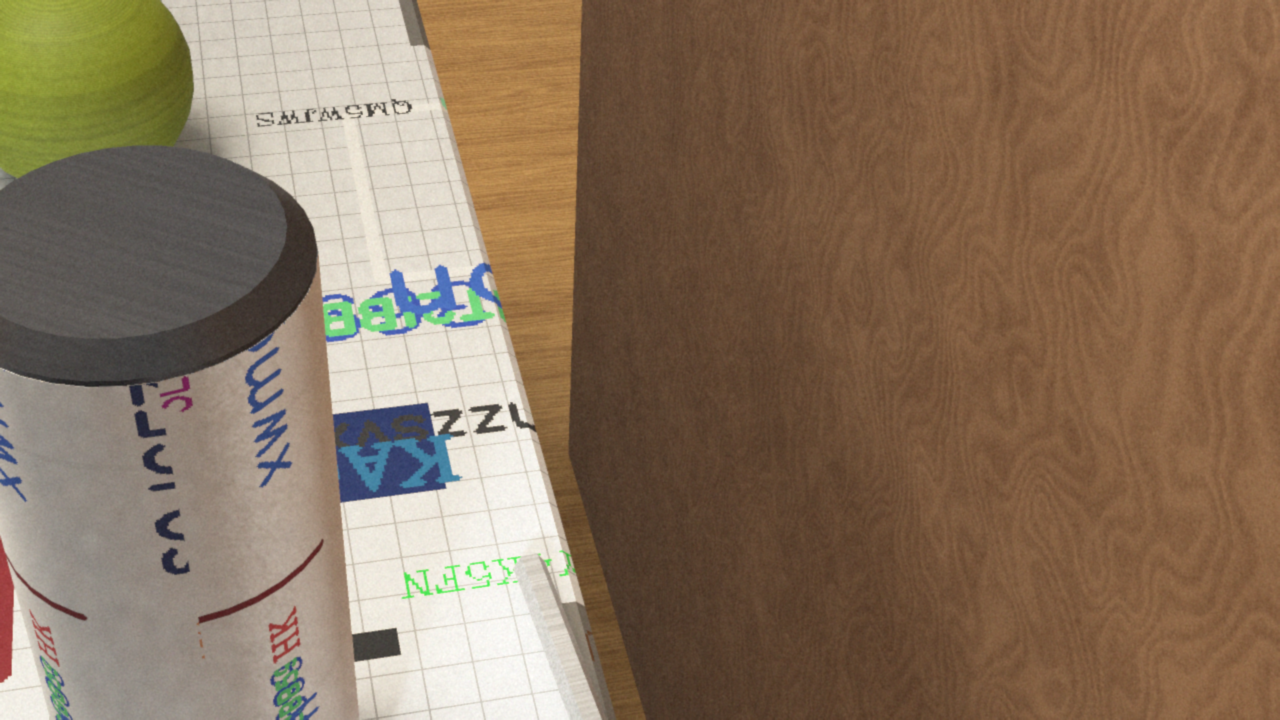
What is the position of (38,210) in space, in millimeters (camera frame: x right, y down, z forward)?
(-86, -21, 260)

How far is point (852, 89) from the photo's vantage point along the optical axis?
630 millimetres

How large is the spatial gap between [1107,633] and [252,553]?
0.284m

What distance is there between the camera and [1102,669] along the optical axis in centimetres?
48.8

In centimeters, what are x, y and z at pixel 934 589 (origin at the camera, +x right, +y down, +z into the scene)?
(9.9, 7.7, 60.8)

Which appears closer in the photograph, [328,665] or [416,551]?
[328,665]

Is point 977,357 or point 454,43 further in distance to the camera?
point 454,43

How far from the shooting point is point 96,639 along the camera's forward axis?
275mm

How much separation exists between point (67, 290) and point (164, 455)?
26 mm

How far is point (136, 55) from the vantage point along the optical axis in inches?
17.94

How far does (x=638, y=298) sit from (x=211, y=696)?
0.745 m

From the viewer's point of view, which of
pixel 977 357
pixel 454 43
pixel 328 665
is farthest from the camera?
pixel 454 43

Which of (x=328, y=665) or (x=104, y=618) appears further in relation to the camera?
(x=328, y=665)

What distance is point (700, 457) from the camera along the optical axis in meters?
0.919

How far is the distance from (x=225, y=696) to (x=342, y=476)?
127 millimetres

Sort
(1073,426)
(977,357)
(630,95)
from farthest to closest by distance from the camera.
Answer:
1. (630,95)
2. (977,357)
3. (1073,426)

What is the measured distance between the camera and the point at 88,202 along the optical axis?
0.859ft

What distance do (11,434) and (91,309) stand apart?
0.022 m

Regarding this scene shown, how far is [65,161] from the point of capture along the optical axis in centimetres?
26.9

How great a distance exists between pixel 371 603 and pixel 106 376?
0.152 m

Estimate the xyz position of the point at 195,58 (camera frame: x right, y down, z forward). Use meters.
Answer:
(-0.132, -0.090, 0.538)

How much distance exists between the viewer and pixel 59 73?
1.465 feet

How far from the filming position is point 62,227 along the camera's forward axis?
0.843ft
